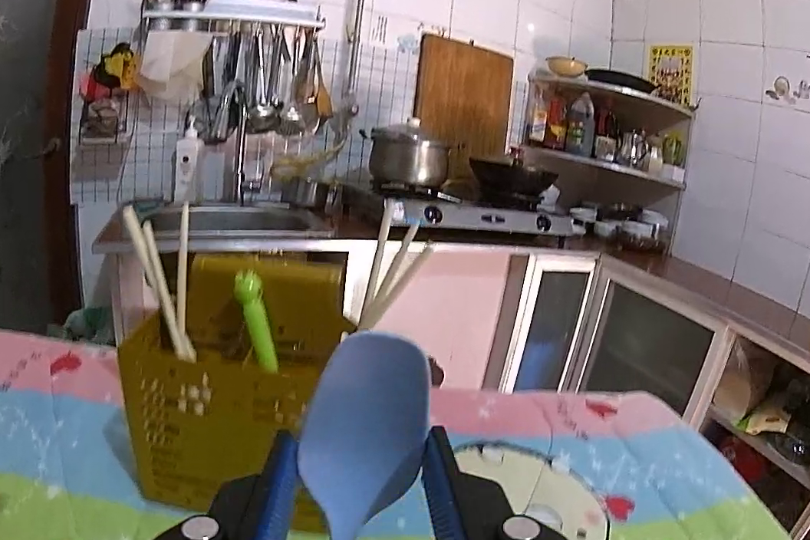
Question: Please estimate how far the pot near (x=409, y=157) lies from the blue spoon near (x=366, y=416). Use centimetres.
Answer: It comes to 129.8 centimetres.

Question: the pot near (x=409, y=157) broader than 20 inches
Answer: no

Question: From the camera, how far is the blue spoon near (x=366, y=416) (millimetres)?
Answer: It's about 121 millimetres away.

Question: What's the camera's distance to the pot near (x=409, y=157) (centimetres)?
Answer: It's about 131.5 centimetres away.

